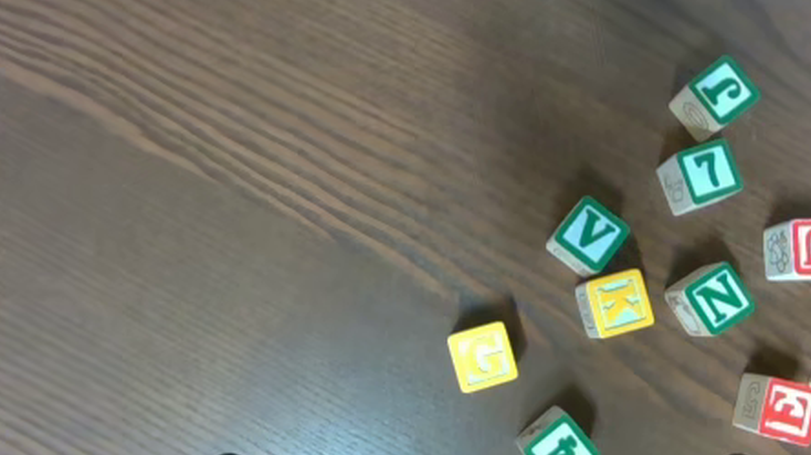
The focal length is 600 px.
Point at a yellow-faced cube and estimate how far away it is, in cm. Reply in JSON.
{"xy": [479, 349], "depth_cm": 30.2}
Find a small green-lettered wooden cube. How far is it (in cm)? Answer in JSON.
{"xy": [559, 452], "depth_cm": 30.0}
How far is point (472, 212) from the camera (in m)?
0.339
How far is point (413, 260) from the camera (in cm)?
33.6
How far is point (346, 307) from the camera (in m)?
0.332
